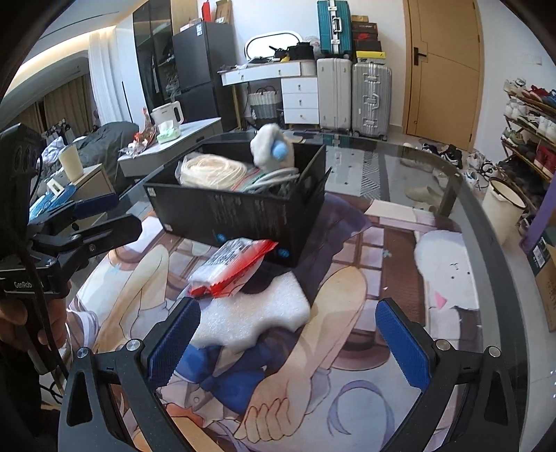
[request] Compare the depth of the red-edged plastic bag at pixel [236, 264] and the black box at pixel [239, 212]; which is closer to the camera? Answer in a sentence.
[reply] That would be the red-edged plastic bag.
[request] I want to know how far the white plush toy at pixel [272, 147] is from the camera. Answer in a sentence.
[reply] Its depth is about 6.3 inches.
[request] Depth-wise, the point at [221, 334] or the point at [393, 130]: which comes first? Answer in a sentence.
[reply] The point at [221, 334] is closer.
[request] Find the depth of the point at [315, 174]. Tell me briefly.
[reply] Roughly 7.8 inches.
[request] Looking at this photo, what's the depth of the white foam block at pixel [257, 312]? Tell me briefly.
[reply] Approximately 5.5 inches.
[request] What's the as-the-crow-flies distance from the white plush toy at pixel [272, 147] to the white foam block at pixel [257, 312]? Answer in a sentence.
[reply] It comes to 5.0 inches.
